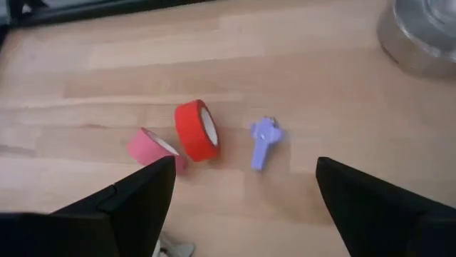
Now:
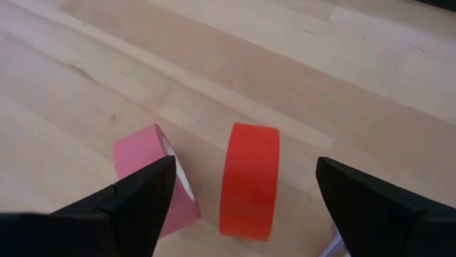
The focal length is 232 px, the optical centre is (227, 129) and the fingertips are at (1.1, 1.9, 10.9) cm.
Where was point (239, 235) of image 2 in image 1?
[206, 158]
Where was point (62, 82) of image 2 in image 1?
[85, 136]
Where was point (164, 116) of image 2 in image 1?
[150, 125]
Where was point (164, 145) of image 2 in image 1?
[153, 139]
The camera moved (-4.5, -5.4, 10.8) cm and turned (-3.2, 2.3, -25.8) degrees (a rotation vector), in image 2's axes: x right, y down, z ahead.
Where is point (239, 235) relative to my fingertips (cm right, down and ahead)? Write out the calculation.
In image 1: (206, 158)
Lens distortion: small
With the camera's turn undone = (206, 158) rotated by (3.2, -2.3, 25.8) degrees = (189, 131)
Disparity in y = 131 - 235 = -104 px
Pixels from centre = 131 - 129 = 2 px
Depth = (focal length × move down - pixels from centre × move ahead) / disparity = (232 × (-5.4) - 2 × 10.8) / (-104) = (-1252.8 - 21.6) / (-104) = -1274.4 / (-104) = 12.3 cm
Right of the camera = (x - centre x) × depth / focal length = (239 - 227) × 12.3 / 232 = 0.6 cm
Down from the camera = (y - centre y) × depth / focal length = (235 - 129) × 12.3 / 232 = 5.6 cm
Offset = (right, down, depth) - fingertips = (0.6, 5.6, 12.3) - (1.1, 1.9, 10.9) = (-0.5, 3.7, 1.4) cm
Would the fingertips close on that exact spot? no
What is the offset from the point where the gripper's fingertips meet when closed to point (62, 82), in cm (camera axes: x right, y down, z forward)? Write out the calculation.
In image 1: (85, 136)
Lens distortion: small
With the camera's turn undone = (85, 136) rotated by (3.2, -2.3, 25.8) degrees = (86, 57)
Disparity in y = 57 - 82 = -25 px
Pixels from centre = 57 - 129 = -72 px
Depth = (focal length × move down - pixels from centre × move ahead) / disparity = (232 × (-5.4) - (-72) × 10.8) / (-25) = (-1252.8 - (-777.6)) / (-25) = -475.2 / (-25) = 19.0 cm
Right of the camera ≈ -13.7 cm
Down from the camera ≈ -3.9 cm
Offset = (right, down, depth) - fingertips = (-13.7, -3.9, 19.0) - (1.1, 1.9, 10.9) = (-14.8, -5.8, 8.1) cm
Would the fingertips close on that exact spot? no
